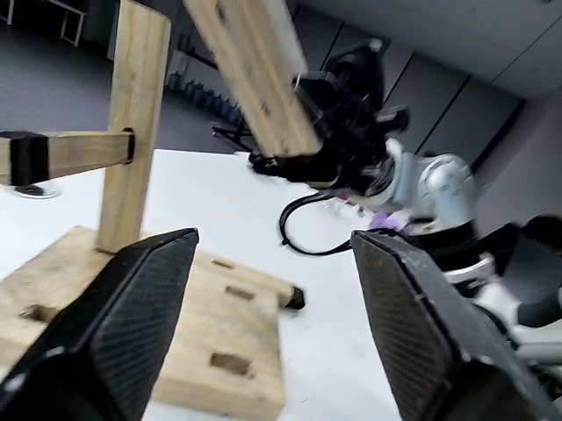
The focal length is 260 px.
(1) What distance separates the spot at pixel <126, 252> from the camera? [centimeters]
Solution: 6.9 centimeters.
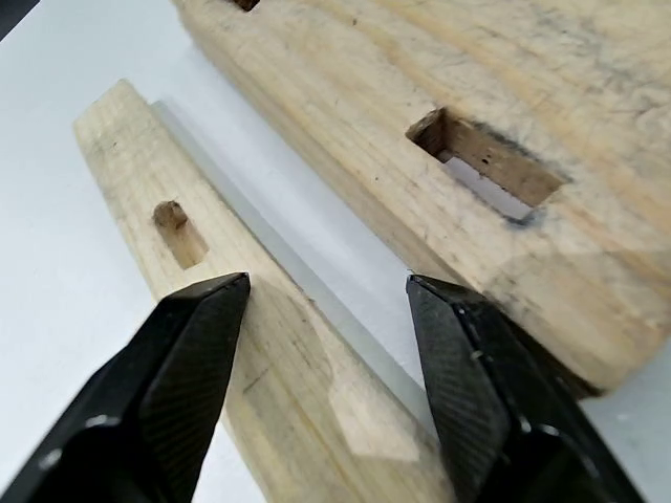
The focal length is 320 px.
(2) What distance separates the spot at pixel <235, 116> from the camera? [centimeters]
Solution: 14.8 centimeters.
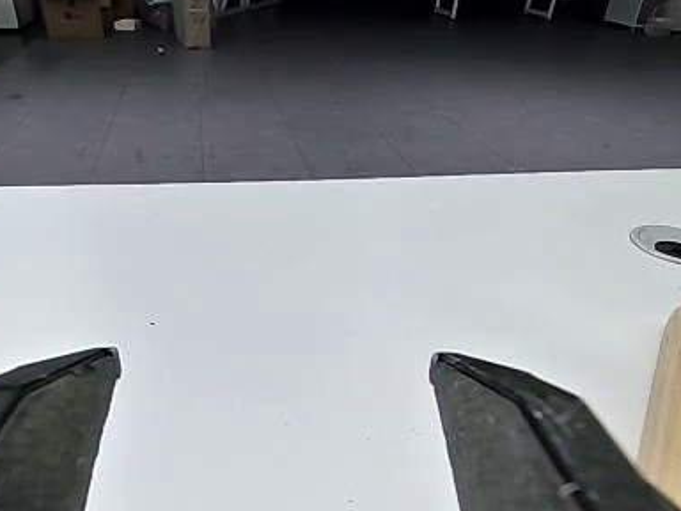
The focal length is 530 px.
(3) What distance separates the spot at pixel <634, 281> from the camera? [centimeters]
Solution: 35.3 centimeters.
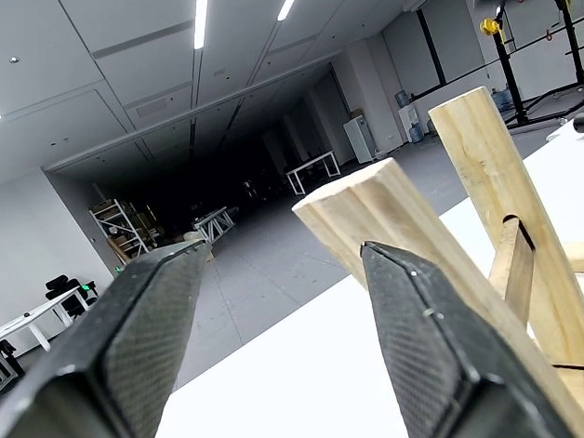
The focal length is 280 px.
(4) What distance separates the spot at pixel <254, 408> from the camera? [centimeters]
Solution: 33.0 centimeters.
